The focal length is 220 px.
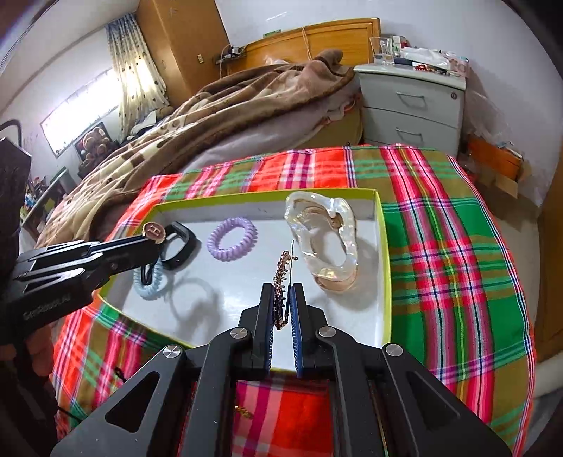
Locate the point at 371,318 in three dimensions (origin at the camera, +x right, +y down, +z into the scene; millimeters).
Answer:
(65, 58, 135)

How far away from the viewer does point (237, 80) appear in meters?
1.080

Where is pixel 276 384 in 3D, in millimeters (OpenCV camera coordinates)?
(-2, 101, 122)

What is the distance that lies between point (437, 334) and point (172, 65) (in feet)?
7.575

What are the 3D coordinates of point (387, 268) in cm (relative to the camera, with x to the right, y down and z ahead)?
(6.9, 2.0, 12.5)

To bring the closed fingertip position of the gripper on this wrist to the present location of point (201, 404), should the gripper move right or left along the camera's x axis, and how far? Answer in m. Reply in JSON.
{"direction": "left", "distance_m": 0.022}

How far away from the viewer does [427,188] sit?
19.8 centimetres

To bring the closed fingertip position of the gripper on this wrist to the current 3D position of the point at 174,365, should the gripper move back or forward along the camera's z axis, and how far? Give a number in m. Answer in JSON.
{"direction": "back", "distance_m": 0.072}

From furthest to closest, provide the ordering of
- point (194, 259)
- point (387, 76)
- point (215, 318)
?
point (387, 76) > point (194, 259) > point (215, 318)

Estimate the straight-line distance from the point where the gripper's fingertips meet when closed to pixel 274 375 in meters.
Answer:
0.060

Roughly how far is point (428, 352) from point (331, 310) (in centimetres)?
8.0

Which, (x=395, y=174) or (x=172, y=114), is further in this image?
(x=172, y=114)

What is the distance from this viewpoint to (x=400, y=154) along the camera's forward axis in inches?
10.07

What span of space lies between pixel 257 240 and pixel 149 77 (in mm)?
2646

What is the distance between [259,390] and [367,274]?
0.119 m

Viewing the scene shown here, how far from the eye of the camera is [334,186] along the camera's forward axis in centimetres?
23.9

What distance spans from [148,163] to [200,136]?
0.161 m

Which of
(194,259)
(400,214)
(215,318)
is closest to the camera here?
(215,318)

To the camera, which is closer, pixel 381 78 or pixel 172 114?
pixel 381 78

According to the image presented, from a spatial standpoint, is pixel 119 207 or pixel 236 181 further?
pixel 119 207

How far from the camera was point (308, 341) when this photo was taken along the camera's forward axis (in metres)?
0.077

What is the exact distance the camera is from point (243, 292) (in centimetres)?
17.6

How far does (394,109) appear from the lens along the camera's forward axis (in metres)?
0.585

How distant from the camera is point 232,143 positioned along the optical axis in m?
0.510

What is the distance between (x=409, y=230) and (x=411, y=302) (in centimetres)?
7.2

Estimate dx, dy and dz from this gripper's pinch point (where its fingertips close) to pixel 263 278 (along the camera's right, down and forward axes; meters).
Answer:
(-0.015, 0.000, 0.052)

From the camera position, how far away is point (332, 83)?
606mm
